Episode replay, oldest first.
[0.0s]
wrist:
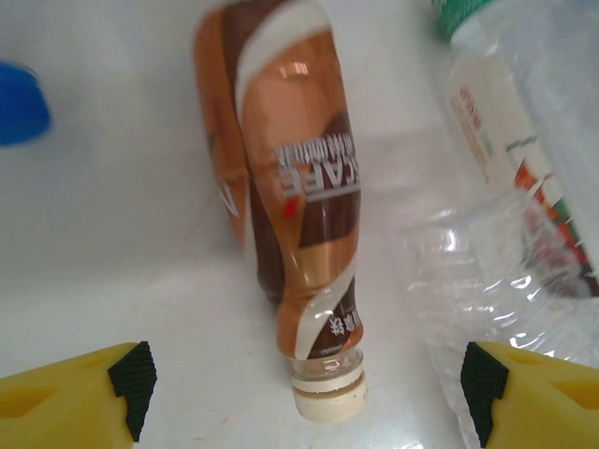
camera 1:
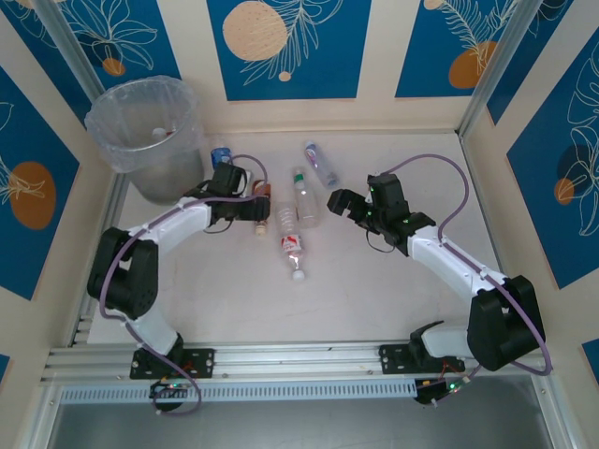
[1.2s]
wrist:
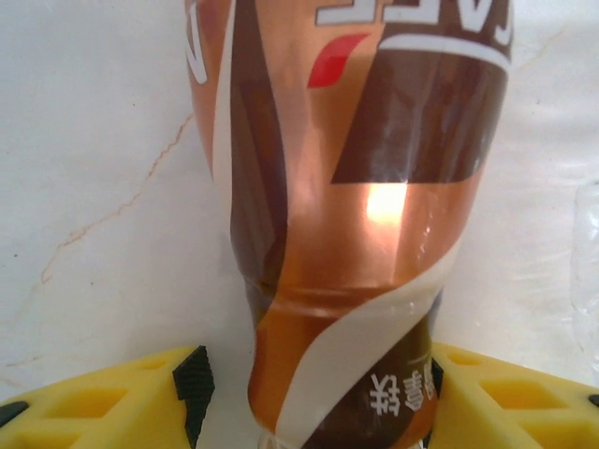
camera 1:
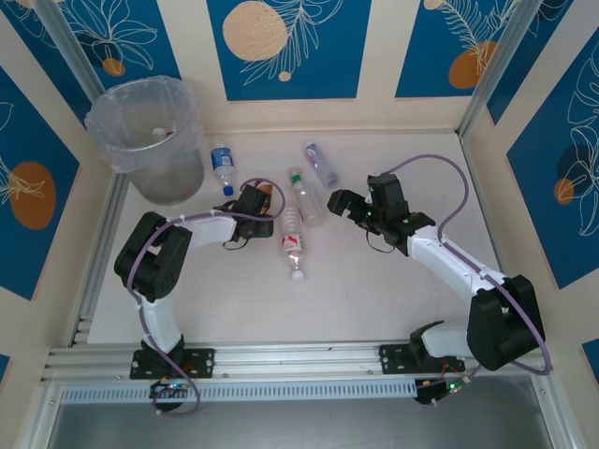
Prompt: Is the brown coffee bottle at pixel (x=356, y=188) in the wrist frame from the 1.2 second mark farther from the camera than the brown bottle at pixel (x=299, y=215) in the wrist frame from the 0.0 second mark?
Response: no

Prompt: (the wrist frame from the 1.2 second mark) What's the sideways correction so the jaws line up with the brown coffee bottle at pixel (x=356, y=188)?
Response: 0.6 cm right

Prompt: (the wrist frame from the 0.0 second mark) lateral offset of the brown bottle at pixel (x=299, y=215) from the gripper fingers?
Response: 0.2 cm left

